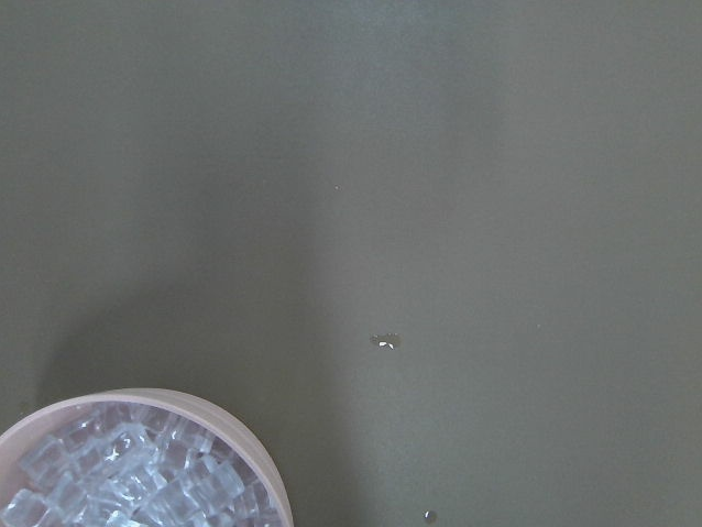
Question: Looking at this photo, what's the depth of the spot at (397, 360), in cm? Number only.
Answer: 37.4

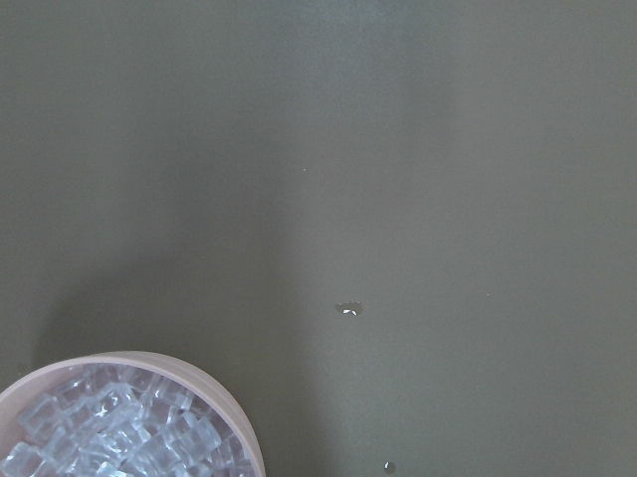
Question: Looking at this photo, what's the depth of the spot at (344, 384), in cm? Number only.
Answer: 37.6

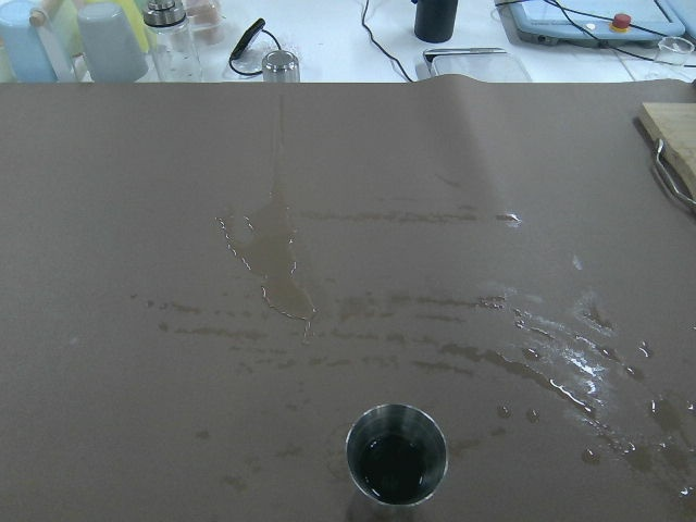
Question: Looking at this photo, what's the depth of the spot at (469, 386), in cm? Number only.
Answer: 37.9

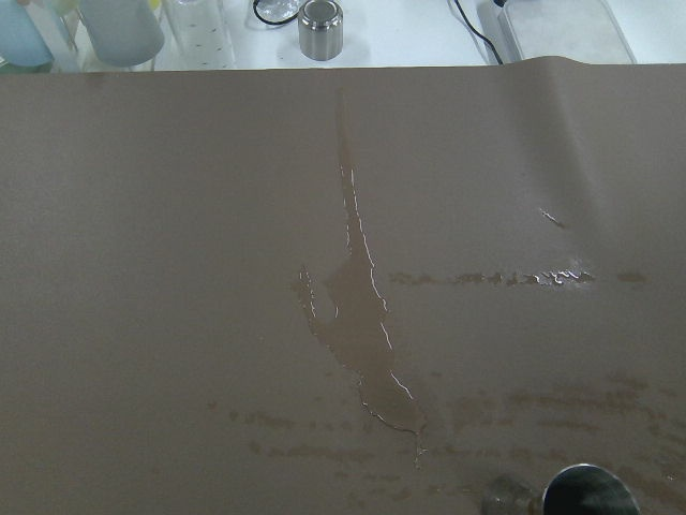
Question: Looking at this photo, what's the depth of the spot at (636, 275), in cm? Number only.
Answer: 41.4

